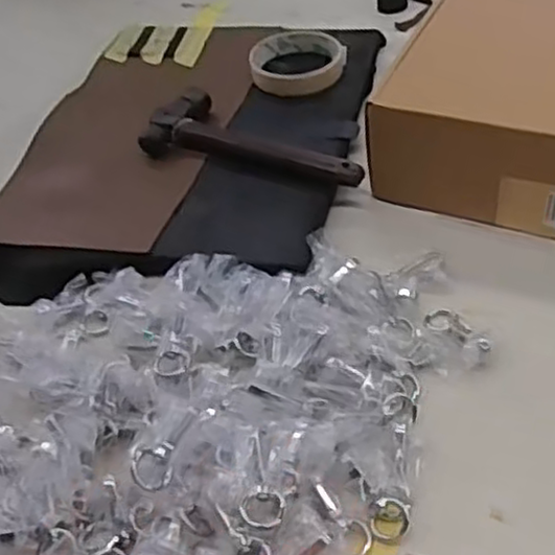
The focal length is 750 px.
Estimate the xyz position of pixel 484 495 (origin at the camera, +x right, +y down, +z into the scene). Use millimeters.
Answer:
(115, 122, 400)

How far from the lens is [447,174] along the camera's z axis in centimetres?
55.3

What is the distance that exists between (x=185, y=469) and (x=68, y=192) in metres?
0.353

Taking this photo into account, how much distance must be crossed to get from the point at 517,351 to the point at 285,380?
0.153 metres

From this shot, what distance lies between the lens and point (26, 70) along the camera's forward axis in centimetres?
83.6

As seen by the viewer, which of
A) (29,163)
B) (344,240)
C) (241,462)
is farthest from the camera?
(29,163)

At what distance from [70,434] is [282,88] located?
15.33 inches

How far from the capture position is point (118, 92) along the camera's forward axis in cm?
75.1

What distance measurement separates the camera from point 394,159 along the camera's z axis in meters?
0.565

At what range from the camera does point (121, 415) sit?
0.465m

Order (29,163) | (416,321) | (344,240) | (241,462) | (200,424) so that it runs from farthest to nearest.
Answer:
1. (29,163)
2. (344,240)
3. (416,321)
4. (200,424)
5. (241,462)

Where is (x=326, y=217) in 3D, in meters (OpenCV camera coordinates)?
(0.038, -0.045, 0.575)

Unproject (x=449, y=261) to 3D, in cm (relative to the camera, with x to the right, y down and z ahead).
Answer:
(12.3, -1.1, 52.4)

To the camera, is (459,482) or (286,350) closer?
(459,482)

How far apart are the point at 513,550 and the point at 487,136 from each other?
0.288 metres

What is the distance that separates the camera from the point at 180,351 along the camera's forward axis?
473mm

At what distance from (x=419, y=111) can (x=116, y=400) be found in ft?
0.943

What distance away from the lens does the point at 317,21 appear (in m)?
0.812

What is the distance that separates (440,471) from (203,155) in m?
0.341

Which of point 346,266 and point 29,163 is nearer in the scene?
point 346,266

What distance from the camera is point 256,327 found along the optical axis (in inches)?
18.93

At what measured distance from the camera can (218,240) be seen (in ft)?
1.841

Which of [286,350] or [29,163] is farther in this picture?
[29,163]
